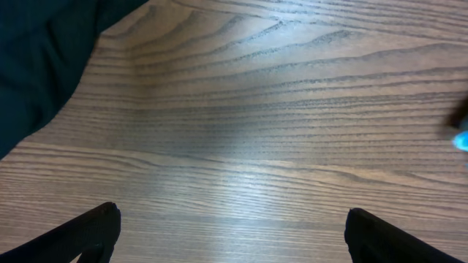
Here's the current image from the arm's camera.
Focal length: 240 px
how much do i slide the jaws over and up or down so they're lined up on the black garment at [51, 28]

Left by 121 mm, then up by 65 mm.

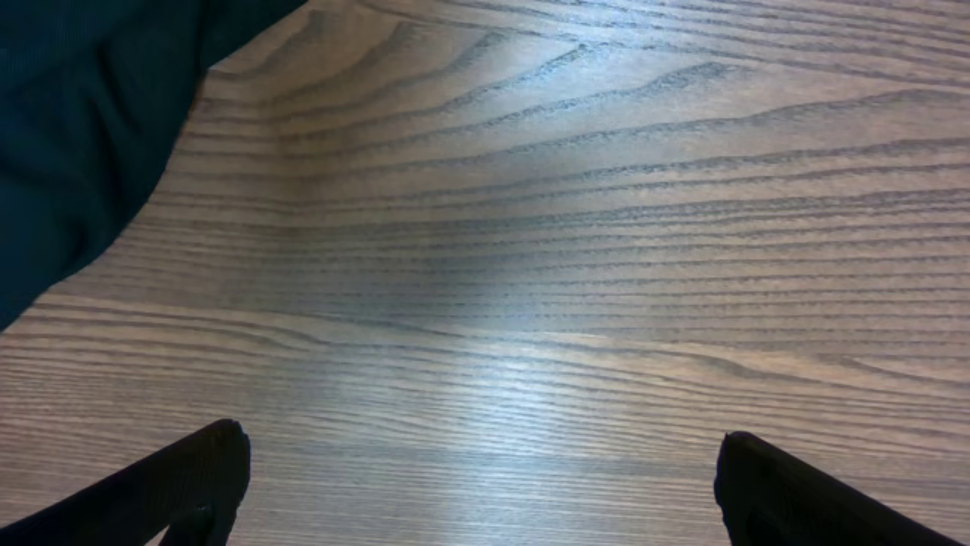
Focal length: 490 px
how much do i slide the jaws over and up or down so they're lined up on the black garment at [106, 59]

Left by 121 mm, then up by 65 mm.

